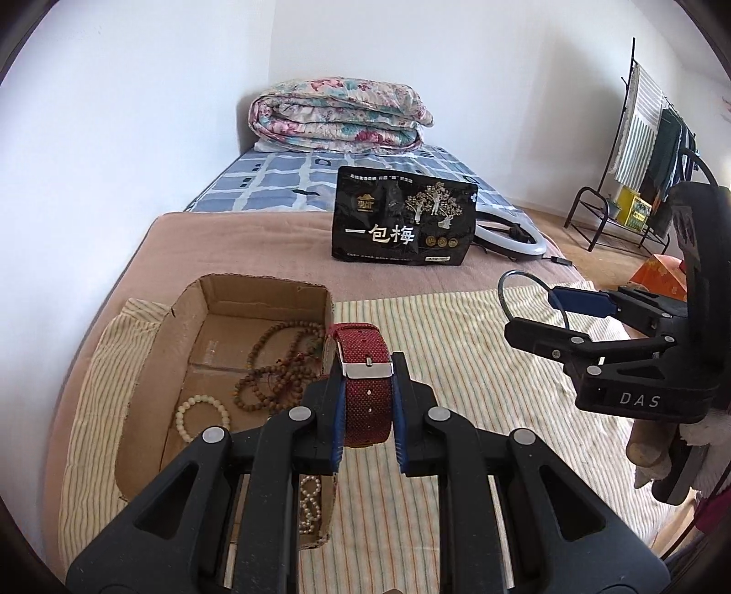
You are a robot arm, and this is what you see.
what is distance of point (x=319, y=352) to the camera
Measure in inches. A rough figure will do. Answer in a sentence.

From the lens, point (x=319, y=352) is about 12 in away.

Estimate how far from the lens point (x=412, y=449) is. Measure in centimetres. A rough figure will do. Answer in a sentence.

The camera sees point (x=412, y=449) at a depth of 7 cm.

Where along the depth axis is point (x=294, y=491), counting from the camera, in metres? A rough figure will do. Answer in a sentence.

Relative to the camera, point (x=294, y=491) sits at a depth of 0.05 m.

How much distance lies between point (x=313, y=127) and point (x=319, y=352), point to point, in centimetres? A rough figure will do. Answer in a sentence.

The estimated distance from point (x=319, y=352) to point (x=313, y=127) is 97 cm.

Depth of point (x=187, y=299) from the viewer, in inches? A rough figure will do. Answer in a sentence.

From the lens, point (x=187, y=299) is about 11 in away.

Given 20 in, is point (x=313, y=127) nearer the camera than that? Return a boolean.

False

